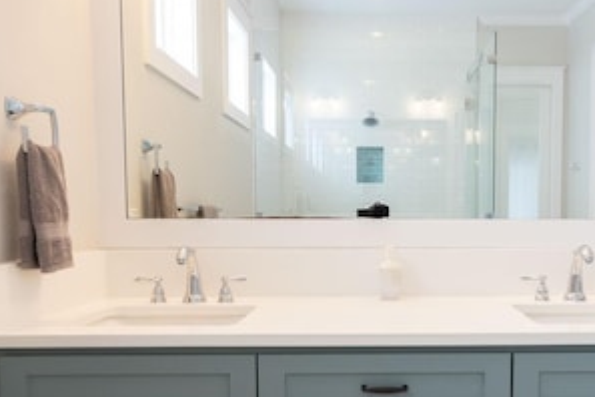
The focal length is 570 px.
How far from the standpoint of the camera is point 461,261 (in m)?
1.68

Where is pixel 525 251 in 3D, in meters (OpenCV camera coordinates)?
(0.70, 0.16, 1.65)

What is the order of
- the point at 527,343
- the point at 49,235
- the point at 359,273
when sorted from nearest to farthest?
the point at 527,343 < the point at 49,235 < the point at 359,273

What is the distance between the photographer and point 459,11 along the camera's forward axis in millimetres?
1734

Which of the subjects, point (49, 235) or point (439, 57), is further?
point (439, 57)

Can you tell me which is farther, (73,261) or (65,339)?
(73,261)

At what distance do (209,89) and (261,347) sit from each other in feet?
2.99

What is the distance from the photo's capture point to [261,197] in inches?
71.0

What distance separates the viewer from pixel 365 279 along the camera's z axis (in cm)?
172

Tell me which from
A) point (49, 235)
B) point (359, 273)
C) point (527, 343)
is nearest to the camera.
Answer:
point (527, 343)

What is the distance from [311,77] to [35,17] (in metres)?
0.71

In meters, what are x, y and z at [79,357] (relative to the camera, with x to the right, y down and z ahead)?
(-0.45, 0.34, 1.32)

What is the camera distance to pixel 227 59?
6.07ft

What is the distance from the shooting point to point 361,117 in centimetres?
177

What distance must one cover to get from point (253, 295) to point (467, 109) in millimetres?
875

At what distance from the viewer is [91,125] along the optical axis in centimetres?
182

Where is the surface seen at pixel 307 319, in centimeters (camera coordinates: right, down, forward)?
(3, 30, 140)

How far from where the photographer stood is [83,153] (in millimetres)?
1777

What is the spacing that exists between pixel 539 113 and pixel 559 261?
0.47 m

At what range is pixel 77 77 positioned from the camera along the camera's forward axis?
1.76 metres

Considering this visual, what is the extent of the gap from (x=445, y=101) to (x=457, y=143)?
14 cm

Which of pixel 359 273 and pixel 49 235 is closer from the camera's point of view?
pixel 49 235

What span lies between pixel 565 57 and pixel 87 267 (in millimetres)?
1528
